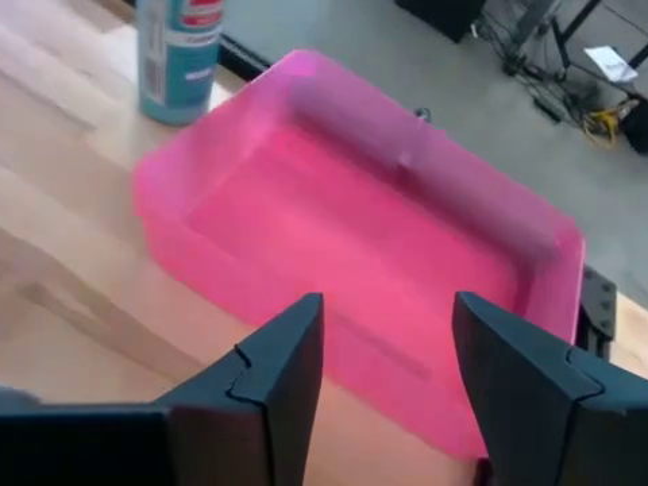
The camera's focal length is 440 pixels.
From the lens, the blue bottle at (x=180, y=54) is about 28 centimetres away.
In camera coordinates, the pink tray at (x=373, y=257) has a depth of 32 centimetres.
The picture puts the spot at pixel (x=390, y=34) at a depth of 225 centimetres.
